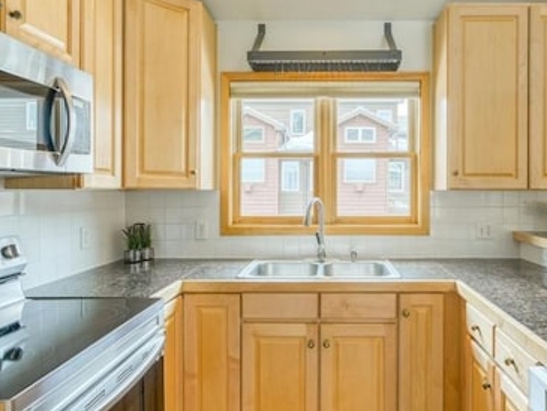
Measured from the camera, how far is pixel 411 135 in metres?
2.76

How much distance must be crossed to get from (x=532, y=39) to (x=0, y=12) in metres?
2.37

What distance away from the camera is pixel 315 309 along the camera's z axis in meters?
2.14

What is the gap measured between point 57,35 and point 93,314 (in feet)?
3.28

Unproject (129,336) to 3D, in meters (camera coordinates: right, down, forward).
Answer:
(-0.44, 0.41, 1.46)

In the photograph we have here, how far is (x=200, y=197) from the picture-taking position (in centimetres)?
283

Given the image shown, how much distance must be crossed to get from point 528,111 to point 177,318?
2104 millimetres

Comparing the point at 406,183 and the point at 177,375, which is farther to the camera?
the point at 406,183

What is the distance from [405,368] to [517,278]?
71 centimetres

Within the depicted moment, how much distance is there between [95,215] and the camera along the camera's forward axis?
2.51 m

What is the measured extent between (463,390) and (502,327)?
2.17 ft

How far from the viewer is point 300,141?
2849mm

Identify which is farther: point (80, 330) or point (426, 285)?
point (426, 285)

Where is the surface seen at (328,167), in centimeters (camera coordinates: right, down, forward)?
(37, -25, 280)

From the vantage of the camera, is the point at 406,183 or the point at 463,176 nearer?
the point at 463,176

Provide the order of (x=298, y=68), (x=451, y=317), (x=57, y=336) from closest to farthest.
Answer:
1. (x=57, y=336)
2. (x=451, y=317)
3. (x=298, y=68)

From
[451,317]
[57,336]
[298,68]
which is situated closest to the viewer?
[57,336]

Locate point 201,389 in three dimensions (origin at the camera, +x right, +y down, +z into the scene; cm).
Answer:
(-33, 89, 223)

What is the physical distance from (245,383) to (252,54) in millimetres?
1825

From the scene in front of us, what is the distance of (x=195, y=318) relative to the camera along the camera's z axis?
2.21 metres

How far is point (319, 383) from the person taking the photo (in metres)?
2.16

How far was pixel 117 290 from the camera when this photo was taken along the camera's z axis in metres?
1.98

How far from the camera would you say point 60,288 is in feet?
6.65
